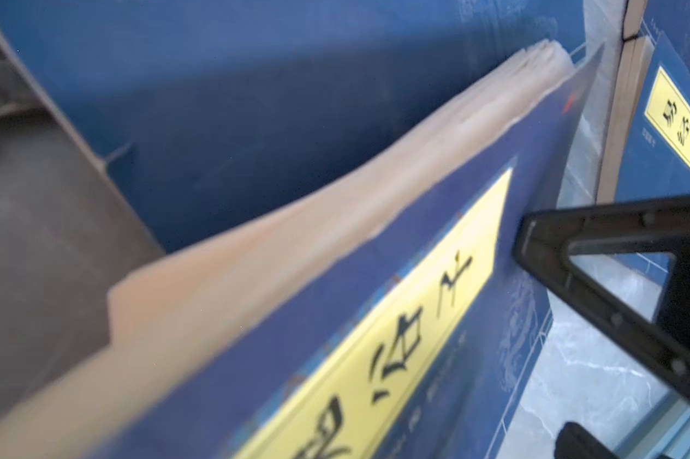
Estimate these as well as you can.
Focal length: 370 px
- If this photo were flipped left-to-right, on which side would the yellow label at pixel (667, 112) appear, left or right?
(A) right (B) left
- B
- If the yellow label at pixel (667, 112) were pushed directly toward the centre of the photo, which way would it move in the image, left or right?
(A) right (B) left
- B
